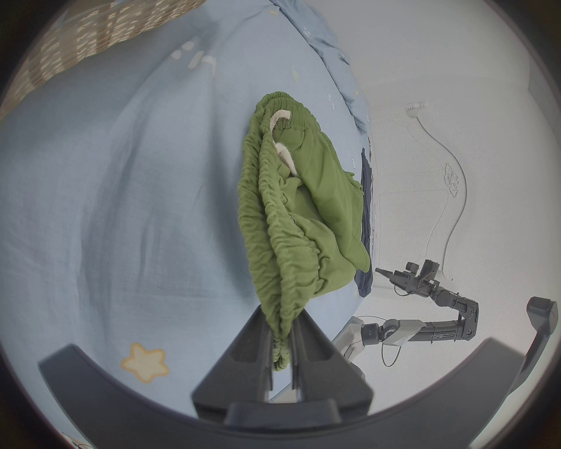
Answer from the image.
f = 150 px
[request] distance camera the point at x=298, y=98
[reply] Roughly 21.6 cm.
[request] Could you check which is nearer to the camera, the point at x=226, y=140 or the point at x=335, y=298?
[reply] The point at x=226, y=140, it seems.
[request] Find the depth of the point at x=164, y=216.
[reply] It's 8.3 cm away.
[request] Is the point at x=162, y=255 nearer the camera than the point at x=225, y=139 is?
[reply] Yes.
